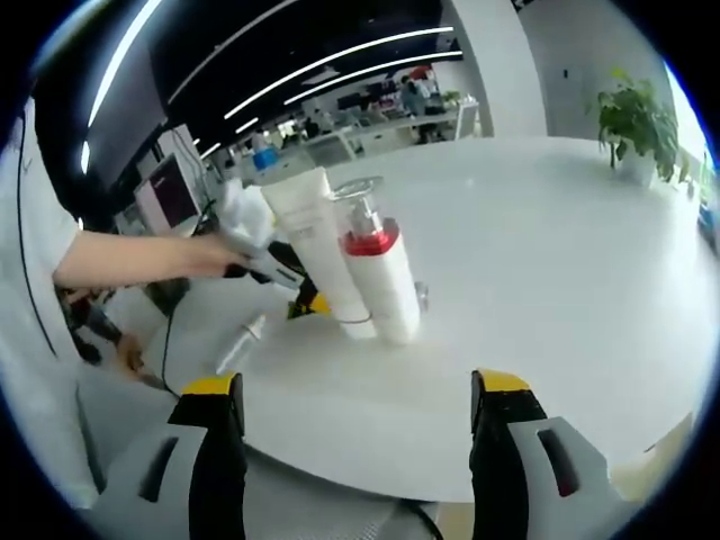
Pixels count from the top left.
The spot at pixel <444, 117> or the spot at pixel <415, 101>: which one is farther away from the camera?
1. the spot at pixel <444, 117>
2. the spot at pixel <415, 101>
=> 2. the spot at pixel <415, 101>
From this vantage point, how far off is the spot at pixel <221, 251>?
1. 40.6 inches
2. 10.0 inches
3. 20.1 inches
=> 2. 10.0 inches
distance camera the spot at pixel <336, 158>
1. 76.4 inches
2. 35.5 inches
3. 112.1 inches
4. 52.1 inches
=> 1. 76.4 inches
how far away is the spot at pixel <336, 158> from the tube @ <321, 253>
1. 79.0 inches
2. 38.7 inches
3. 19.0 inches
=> 1. 79.0 inches
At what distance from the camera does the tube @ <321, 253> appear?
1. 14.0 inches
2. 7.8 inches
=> 2. 7.8 inches
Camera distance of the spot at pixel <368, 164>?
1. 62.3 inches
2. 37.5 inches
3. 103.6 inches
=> 2. 37.5 inches
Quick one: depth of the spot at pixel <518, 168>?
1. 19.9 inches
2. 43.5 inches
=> 1. 19.9 inches
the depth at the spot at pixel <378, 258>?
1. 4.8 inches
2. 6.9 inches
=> 2. 6.9 inches
